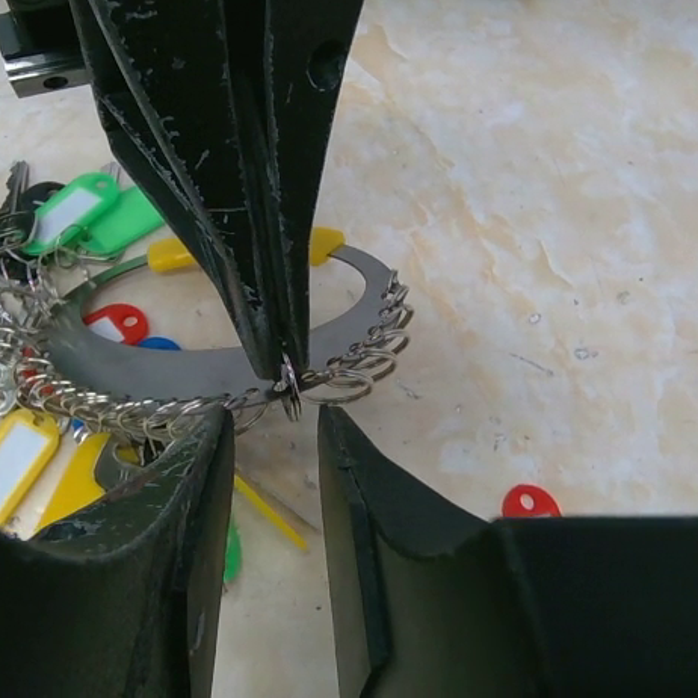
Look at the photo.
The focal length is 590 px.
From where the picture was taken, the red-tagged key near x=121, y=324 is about 22.8 centimeters away.
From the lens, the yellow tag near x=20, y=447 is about 20.6 centimeters away.
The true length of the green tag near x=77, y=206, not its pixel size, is 4.8 centimeters.
